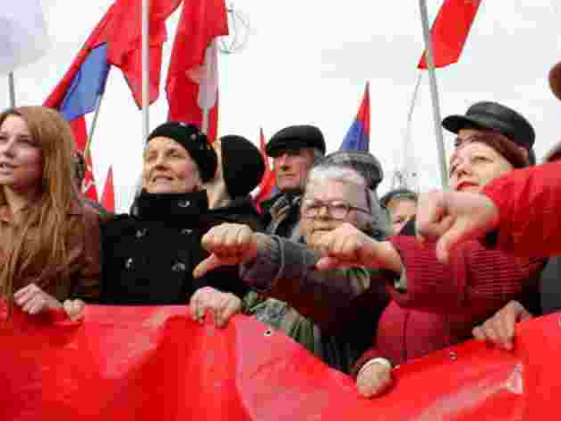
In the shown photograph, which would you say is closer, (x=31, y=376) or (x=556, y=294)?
(x=556, y=294)

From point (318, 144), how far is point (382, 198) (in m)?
1.60

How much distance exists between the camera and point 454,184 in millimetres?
2811

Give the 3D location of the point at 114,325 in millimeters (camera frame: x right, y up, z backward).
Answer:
(-539, -373, -3107)

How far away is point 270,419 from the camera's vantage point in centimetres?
258

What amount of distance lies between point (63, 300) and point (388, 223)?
1.15 metres

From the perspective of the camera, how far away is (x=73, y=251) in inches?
131

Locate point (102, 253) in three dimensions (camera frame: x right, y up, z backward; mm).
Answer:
(-645, -154, -3475)

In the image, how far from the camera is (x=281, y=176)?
487 centimetres

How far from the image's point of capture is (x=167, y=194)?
3.62 meters

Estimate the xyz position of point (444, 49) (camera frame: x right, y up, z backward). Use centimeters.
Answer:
(96, 95, -554)

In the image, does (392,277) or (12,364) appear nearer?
(392,277)

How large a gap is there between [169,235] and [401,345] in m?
1.19

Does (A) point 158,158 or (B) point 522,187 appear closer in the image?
(B) point 522,187

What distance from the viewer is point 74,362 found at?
10.1ft

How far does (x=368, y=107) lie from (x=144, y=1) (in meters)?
3.69

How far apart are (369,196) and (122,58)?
13.6 feet

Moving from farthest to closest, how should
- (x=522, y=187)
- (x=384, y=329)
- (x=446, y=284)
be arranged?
(x=384, y=329) → (x=446, y=284) → (x=522, y=187)

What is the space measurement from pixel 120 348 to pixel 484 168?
4.19 ft

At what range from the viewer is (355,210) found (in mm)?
3050

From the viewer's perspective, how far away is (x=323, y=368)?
2679 millimetres

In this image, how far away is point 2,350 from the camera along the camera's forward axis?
3.12m

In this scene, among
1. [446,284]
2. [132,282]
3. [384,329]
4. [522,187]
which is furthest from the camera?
[132,282]
